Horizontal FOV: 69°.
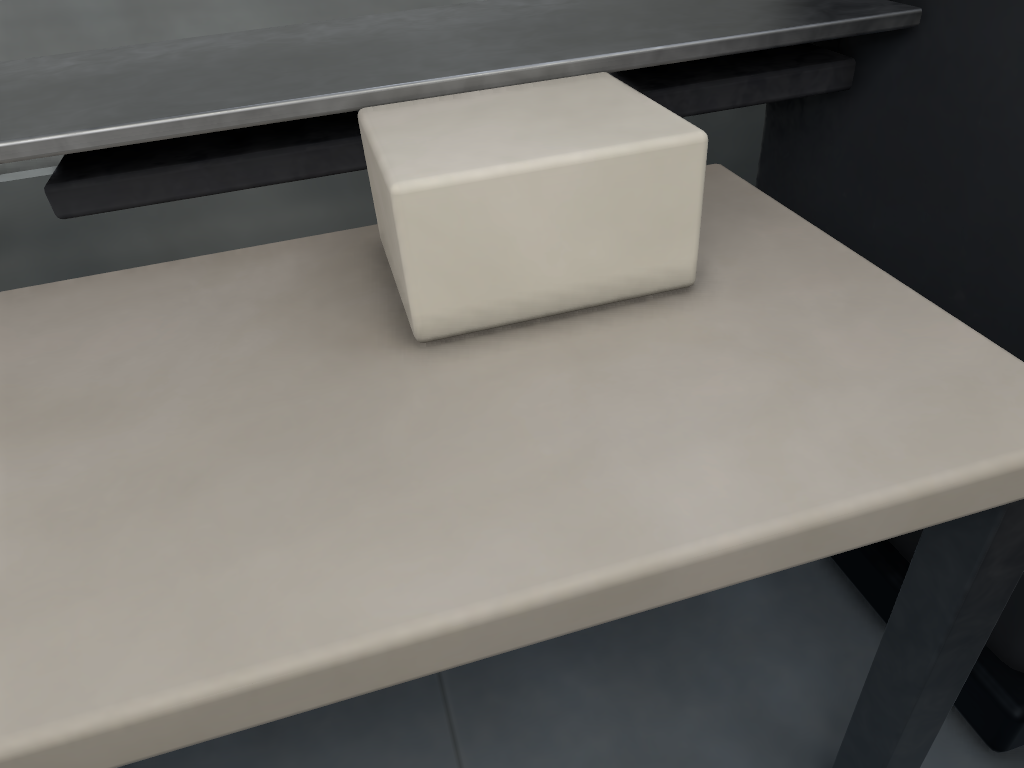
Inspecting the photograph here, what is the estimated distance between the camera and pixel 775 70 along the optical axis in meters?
1.161

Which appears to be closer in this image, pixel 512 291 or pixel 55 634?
pixel 55 634

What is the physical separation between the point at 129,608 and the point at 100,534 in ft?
0.305

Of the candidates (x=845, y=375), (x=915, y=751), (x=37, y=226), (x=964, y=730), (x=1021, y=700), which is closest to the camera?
(x=845, y=375)

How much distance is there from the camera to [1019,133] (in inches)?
36.87

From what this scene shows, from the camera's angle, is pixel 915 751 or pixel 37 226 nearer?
pixel 915 751

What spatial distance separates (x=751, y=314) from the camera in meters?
0.801

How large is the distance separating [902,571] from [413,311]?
41.15 inches

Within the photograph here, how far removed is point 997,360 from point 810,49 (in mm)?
764

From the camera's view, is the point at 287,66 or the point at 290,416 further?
the point at 287,66

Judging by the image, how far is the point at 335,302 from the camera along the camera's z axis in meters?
0.884

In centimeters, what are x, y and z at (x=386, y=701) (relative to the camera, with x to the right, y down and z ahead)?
(-22.2, 56.1, 131.0)

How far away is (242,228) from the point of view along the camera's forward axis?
226.8 centimetres

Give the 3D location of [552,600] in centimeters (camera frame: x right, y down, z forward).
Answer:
(2.9, 15.5, 53.0)

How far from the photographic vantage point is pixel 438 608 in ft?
1.711

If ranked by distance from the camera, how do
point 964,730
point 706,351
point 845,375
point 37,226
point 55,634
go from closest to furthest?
point 55,634 < point 845,375 < point 706,351 < point 964,730 < point 37,226

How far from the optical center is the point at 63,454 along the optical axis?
68.8 cm

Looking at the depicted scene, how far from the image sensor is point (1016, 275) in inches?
38.81

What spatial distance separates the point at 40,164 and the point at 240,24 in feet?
2.293

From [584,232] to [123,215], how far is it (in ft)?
6.109

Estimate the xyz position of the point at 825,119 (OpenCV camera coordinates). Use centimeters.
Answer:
(54.3, -45.8, 128.3)

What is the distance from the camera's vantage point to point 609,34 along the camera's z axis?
103.7cm

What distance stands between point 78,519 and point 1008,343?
113.4cm
